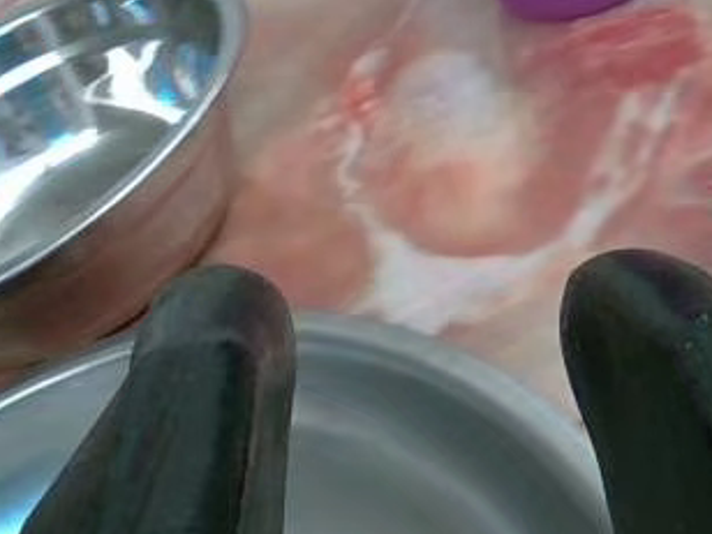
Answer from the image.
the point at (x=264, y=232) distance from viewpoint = 26.5 cm.
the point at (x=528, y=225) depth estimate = 22.7 cm.
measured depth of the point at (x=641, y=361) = 7.9 cm.
